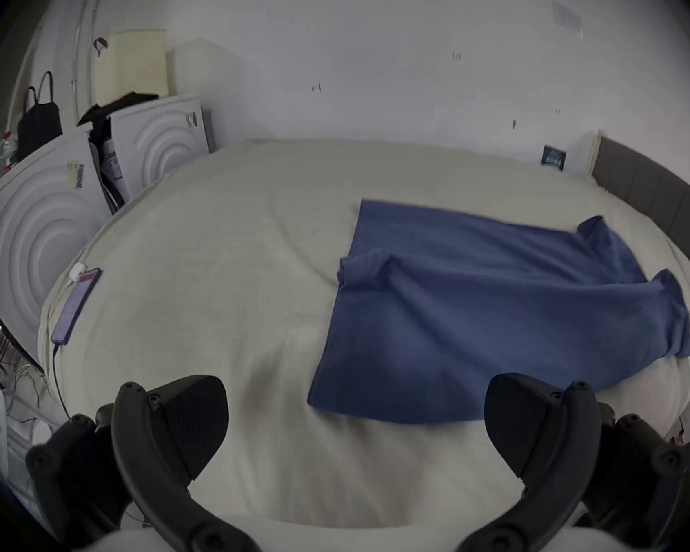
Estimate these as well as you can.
1. depth from camera for point 449,402
A: 144 millimeters
B: 283 millimeters
A: 144 millimeters
2. Report the point-to-point distance between point 159,332 and point 449,402.
A: 283 millimeters
B: 160 millimeters
A: 283 millimeters
3. I'd like the distance from the camera to point 338,306.
A: 217 millimeters
B: 325 millimeters
A: 217 millimeters
4. What's the range from the camera to point 269,142?
A: 1329 millimeters
B: 881 millimeters
B: 881 millimeters
5. Point 388,174 — depth?
A: 248 millimeters
B: 488 millimeters
C: 1891 millimeters
D: 961 millimeters
B: 488 millimeters
6. Is the distance from the camera to point 403,218 greater than the distance to point 159,332?
A: No
B: Yes
B: Yes
7. how far away is point 403,218 from point 174,151
A: 536 millimeters
B: 752 millimeters
C: 1056 millimeters
C: 1056 millimeters
8. Would point 174,151 be more than 300 millimeters from the camera in this shot?
A: Yes
B: No
A: Yes
